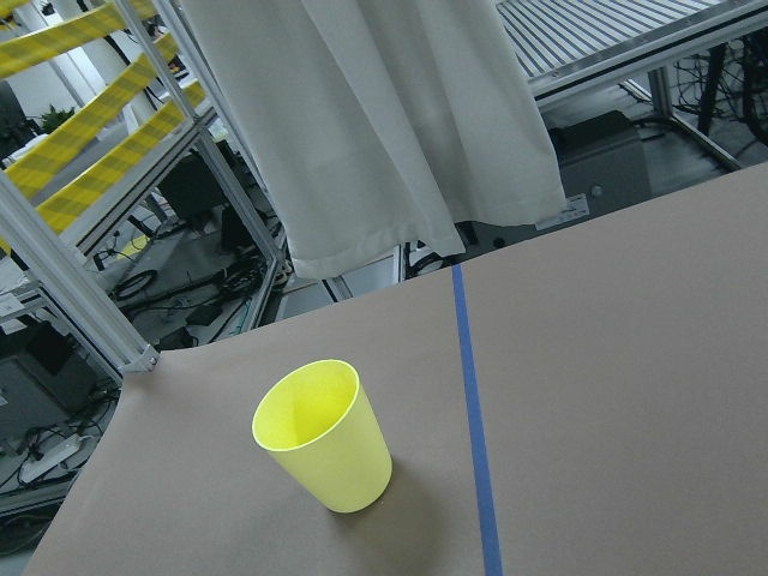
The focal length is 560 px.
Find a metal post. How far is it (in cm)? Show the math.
Pixel: (39, 246)
Edge pixels: (47, 294), (80, 266)
Apparent span = sqrt((80 - 47)^2 + (294 - 266)^2) = 43 px
Physical span: about 4.5 cm
Depth = focal length * physical span / apparent span = 560 * 4.5 / 43 = 58.6 cm
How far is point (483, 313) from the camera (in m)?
0.510
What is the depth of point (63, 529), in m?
0.506
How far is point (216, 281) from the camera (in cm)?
274.2
